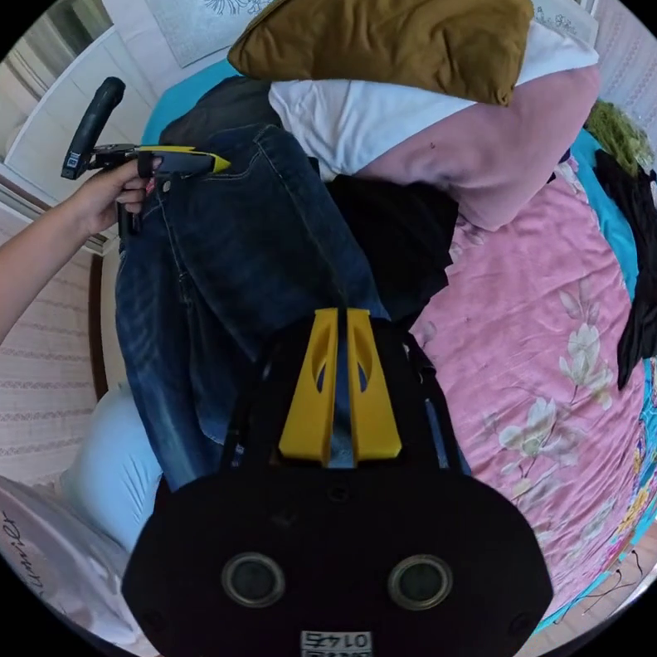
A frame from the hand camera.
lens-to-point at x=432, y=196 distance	21.8 centimetres
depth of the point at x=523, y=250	22.9 centimetres
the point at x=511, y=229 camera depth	23.3 centimetres
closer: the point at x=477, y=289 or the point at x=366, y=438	the point at x=366, y=438
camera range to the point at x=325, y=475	5.1 centimetres
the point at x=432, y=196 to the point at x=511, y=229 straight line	13.0 centimetres
